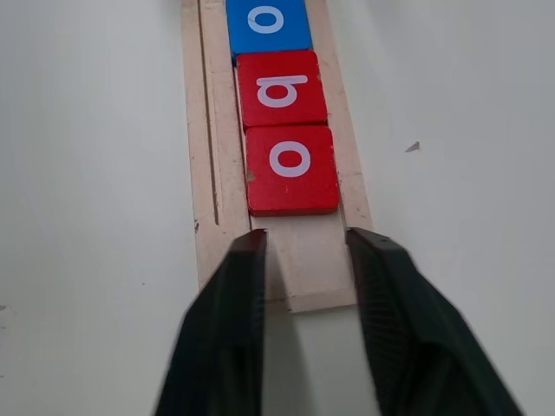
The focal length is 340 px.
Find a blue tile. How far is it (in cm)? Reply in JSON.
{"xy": [276, 26], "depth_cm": 11.9}
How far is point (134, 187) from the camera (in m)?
0.11
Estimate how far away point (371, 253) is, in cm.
8.0
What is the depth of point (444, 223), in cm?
11.7
